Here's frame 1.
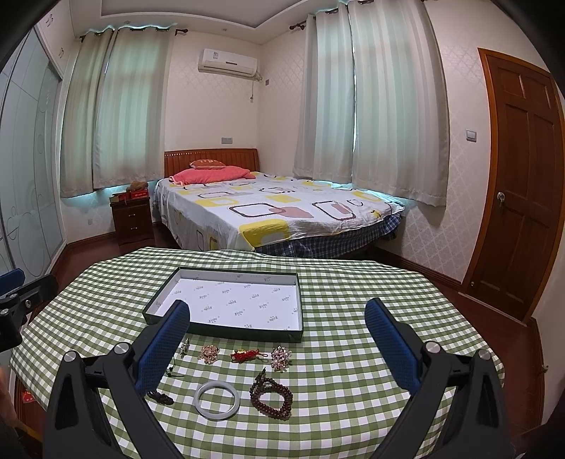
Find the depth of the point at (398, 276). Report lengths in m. 0.61 m.
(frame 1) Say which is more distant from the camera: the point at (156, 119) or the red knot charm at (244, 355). The point at (156, 119).
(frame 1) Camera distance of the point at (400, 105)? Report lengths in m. 1.26 m.
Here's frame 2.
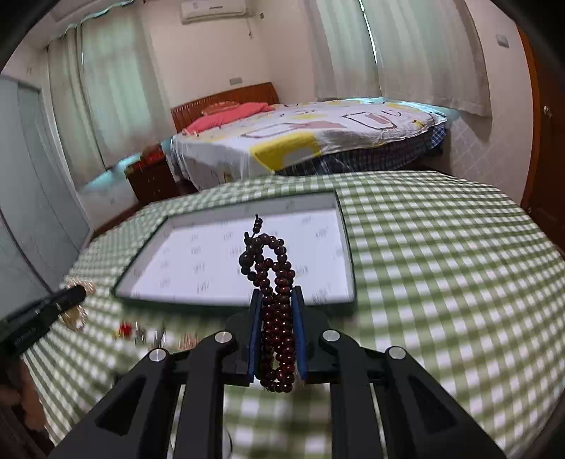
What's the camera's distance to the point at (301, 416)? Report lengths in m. 0.13 m.
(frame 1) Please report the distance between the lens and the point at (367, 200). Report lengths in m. 1.54 m.
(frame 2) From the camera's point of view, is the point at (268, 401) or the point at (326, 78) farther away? The point at (326, 78).
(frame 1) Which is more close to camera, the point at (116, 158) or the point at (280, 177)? The point at (116, 158).
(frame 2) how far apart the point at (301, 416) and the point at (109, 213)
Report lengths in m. 2.80 m.
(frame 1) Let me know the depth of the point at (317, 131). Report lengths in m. 1.97 m.
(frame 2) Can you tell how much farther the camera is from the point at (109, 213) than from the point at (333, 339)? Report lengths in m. 1.95 m.
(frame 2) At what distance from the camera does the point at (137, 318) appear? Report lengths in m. 0.25 m.
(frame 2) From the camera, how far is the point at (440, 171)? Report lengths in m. 1.23 m.
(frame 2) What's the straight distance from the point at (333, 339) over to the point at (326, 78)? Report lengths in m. 2.25 m.
